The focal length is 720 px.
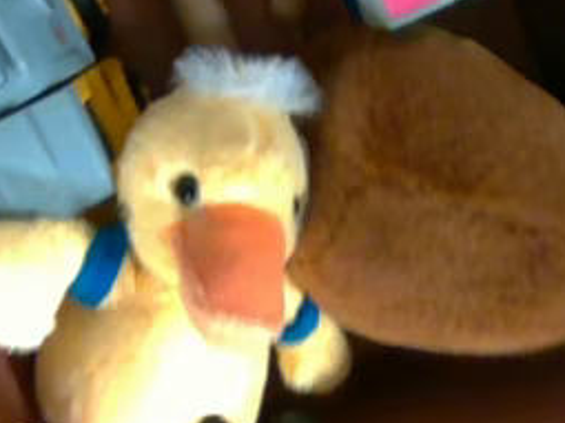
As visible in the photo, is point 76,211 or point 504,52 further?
point 504,52

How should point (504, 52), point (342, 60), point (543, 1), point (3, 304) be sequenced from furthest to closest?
1. point (504, 52)
2. point (543, 1)
3. point (342, 60)
4. point (3, 304)

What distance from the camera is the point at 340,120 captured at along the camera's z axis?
6.73 inches

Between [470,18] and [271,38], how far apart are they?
2.56 inches

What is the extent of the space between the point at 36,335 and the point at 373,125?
92 millimetres

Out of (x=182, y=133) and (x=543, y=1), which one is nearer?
(x=182, y=133)

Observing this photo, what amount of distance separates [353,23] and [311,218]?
62mm

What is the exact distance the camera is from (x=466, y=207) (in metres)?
0.161

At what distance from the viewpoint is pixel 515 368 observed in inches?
8.67

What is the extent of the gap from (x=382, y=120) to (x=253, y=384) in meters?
0.076

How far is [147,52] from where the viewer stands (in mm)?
225

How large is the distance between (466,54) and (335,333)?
0.086 meters

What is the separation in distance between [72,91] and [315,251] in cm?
6.9

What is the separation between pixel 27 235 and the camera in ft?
0.530

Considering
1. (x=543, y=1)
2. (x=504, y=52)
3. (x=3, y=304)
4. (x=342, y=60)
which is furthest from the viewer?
(x=504, y=52)

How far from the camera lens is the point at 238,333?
0.157 metres

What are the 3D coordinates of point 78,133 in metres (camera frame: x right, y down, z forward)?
(-0.048, -0.018, 0.167)

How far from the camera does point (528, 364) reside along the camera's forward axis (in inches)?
8.65

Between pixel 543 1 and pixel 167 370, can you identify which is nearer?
pixel 167 370

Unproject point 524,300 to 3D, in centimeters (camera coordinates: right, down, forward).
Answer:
(5.5, 2.0, 16.8)

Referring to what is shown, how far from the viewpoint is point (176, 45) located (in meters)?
0.226

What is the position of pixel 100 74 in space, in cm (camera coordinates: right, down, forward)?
(-4.8, -3.6, 18.7)

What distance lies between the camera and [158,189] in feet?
0.544
